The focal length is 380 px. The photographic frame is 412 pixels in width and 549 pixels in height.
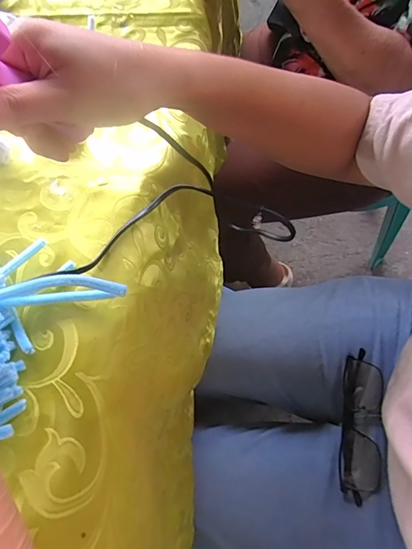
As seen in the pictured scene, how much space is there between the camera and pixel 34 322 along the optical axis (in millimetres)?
273

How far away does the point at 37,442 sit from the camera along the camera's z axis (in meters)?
0.25

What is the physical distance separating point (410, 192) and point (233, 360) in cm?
28.3

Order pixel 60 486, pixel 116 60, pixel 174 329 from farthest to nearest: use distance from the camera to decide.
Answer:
pixel 174 329
pixel 60 486
pixel 116 60

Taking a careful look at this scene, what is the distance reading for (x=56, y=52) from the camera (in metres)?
0.17

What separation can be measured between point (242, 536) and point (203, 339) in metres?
0.20

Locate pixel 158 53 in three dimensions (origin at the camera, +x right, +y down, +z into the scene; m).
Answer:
(-0.026, -0.121, 0.191)

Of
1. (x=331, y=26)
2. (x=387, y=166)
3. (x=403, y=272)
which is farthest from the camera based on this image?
(x=403, y=272)

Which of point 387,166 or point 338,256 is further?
point 338,256

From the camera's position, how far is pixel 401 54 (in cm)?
41.7

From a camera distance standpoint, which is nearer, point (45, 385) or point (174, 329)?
point (45, 385)

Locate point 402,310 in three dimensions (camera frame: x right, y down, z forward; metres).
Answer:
(0.237, 0.038, 0.494)

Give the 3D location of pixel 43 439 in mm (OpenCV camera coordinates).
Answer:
(-102, 99, 249)

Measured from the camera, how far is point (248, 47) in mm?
729

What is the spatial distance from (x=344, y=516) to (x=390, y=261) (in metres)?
0.80

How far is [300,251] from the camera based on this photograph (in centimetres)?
111.4

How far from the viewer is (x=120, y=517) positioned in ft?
0.85

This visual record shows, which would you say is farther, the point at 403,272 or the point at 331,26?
the point at 403,272

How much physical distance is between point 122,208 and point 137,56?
0.423 ft

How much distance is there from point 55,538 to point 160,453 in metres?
0.14

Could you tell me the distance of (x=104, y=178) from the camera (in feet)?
0.99

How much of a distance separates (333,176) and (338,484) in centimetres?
31.3

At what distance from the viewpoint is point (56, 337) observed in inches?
10.53
